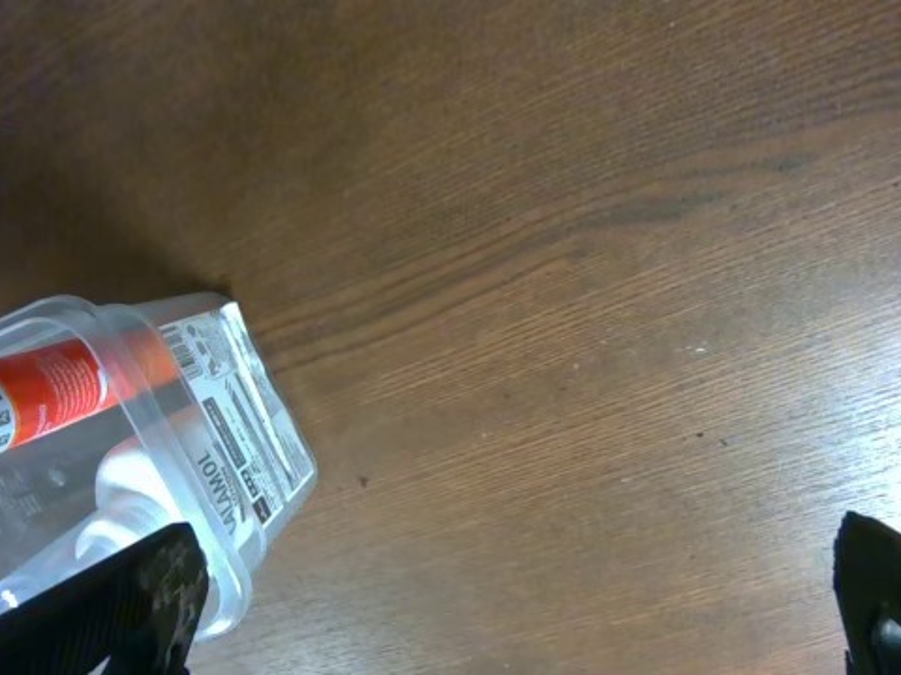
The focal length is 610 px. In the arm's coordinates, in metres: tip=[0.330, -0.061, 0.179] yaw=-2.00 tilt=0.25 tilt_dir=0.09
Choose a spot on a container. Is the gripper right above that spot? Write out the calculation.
Container: pixel (183, 452)
Spot straight below the gripper: (550, 326)
Error right in the picture ≈ -0.127 m
Error up in the picture ≈ -0.034 m
Picture right, in the arm's axes = (cos(yaw), sin(yaw)) = (cos(-2.00), sin(-2.00)) = (-0.416, -0.909)
Picture up, in the arm's axes = (-sin(yaw), cos(yaw)) = (0.909, -0.416)
Move = error right * picture right + error up * picture up = -0.127 * (-0.416, -0.909) + (-0.034) * (0.909, -0.416) = (0.022, 0.130) m
Goal = tip + move = (0.330, -0.061) + (0.022, 0.130) = (0.352, 0.069) m
Length of the move = sqrt(0.022^2 + 0.130^2) = 0.132 m
Lined up (within 0.02 m)? 0.132 >= 0.02, so no
